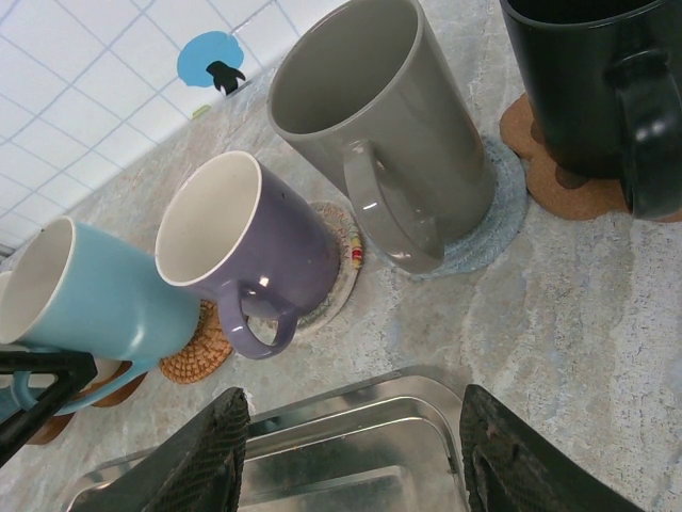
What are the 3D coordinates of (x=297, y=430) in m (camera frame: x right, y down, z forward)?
(-0.028, 0.105, 0.250)

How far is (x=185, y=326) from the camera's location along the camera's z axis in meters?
0.305

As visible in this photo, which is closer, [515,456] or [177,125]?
[515,456]

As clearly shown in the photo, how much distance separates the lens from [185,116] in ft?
1.854

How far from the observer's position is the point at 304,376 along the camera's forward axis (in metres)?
0.271

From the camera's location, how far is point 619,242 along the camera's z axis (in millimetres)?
202

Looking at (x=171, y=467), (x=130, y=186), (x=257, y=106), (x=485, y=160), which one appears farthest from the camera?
(x=130, y=186)

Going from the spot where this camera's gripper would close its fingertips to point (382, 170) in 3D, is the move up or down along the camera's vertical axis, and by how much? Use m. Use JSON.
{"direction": "up", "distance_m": 0.071}

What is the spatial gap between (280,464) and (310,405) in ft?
0.132

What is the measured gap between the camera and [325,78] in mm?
211

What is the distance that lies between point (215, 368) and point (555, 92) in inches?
10.99

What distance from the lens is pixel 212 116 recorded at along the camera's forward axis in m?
0.495

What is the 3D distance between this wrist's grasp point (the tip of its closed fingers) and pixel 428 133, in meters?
0.126

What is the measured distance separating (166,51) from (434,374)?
18.82 inches

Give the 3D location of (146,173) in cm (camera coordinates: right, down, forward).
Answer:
(-25.6, -10.7, 53.4)

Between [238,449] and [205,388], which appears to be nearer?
[238,449]

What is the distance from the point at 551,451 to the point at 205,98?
0.578m

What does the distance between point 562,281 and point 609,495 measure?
0.174 metres

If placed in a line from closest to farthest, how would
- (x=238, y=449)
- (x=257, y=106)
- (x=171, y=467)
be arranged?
(x=171, y=467), (x=238, y=449), (x=257, y=106)

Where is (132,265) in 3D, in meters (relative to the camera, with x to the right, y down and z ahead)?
(-0.138, 0.005, 0.270)

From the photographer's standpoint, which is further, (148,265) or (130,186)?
(130,186)

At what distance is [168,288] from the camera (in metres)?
0.295

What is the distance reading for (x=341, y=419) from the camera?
23.8 cm

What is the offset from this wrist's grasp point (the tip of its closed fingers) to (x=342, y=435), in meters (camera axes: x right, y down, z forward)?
(-0.003, 0.068, 0.143)

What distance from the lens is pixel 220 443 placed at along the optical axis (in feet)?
0.261

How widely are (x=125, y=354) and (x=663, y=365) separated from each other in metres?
0.300

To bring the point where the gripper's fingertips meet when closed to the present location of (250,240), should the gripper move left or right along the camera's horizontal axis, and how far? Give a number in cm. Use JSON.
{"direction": "left", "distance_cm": 5.0}
